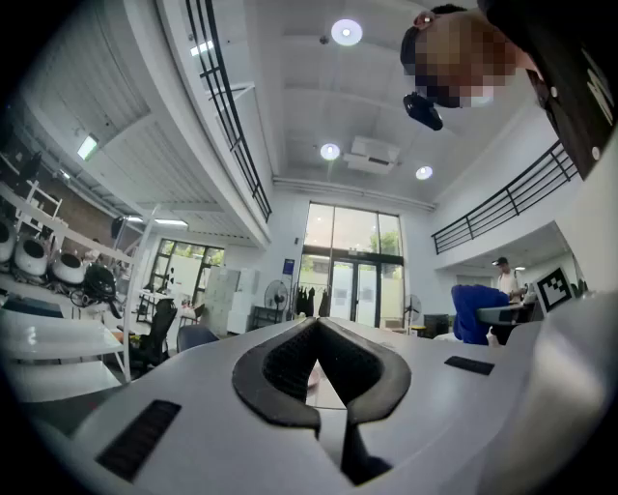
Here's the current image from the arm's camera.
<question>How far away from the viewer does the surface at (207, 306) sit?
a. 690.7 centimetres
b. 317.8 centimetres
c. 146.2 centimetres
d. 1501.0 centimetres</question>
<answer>b</answer>
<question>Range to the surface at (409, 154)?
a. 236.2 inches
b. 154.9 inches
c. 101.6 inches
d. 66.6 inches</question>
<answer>b</answer>
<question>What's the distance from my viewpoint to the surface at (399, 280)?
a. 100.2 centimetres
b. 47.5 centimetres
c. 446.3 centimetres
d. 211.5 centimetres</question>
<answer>c</answer>
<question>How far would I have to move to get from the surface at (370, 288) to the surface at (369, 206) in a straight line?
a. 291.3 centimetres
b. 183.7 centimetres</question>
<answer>a</answer>
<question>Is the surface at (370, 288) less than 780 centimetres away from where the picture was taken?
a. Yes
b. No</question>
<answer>a</answer>
